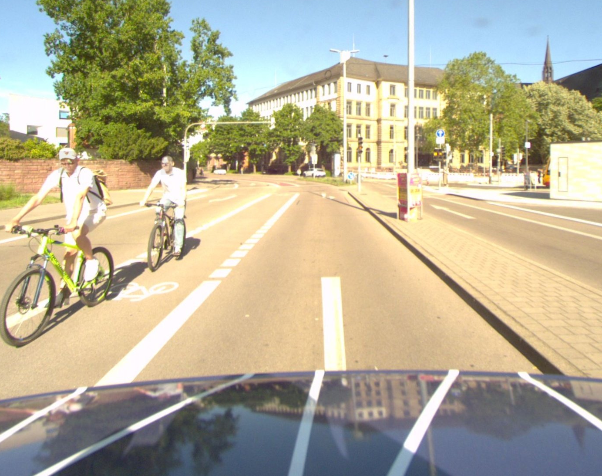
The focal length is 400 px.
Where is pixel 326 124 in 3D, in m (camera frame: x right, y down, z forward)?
(4.39, -18.96, 64.12)

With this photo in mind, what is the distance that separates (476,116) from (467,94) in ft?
14.8

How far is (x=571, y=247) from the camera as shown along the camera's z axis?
8372mm

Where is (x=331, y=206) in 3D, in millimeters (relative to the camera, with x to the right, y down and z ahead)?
(1419, -1426, 17417)

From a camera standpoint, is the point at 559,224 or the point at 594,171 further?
the point at 594,171

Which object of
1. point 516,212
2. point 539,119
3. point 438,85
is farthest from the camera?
point 438,85

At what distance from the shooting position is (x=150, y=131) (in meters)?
31.8

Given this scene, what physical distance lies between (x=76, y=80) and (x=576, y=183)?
1497 inches

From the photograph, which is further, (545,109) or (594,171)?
(545,109)

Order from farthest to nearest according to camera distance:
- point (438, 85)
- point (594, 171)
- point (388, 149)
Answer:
point (388, 149) → point (438, 85) → point (594, 171)

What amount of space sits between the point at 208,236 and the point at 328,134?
2226 inches

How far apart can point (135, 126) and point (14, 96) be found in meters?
60.5

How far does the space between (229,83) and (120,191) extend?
41.4 ft

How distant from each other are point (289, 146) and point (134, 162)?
48766 mm

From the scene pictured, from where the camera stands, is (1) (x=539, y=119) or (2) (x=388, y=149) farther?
(2) (x=388, y=149)

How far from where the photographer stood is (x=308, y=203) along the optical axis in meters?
19.1

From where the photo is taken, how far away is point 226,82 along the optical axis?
32.7 m

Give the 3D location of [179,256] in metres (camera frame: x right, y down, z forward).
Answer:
(-2.10, 0.29, 7.16)

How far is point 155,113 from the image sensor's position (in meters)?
30.0

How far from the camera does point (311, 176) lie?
49.6 meters

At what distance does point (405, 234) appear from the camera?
9154mm

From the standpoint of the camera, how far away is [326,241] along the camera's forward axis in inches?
368

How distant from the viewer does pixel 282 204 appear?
18853 millimetres
